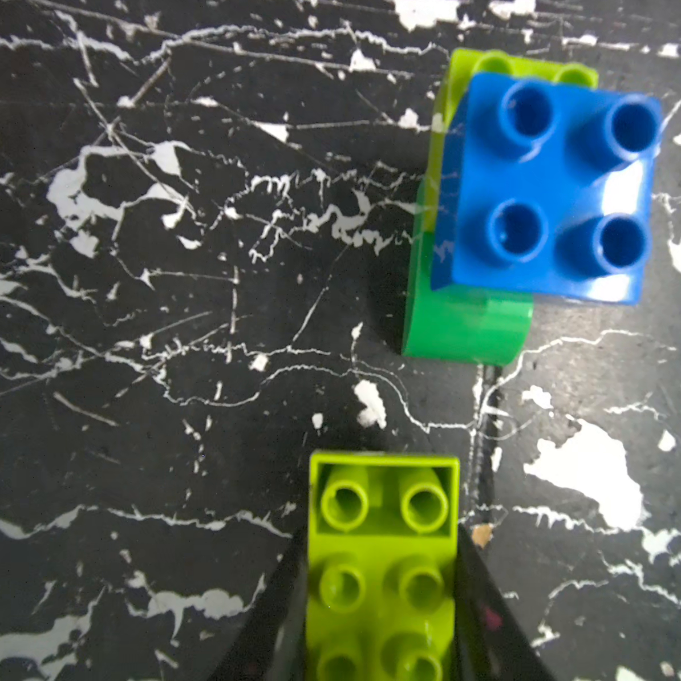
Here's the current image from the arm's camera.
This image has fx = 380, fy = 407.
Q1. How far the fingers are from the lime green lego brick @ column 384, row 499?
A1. 1.8 centimeters

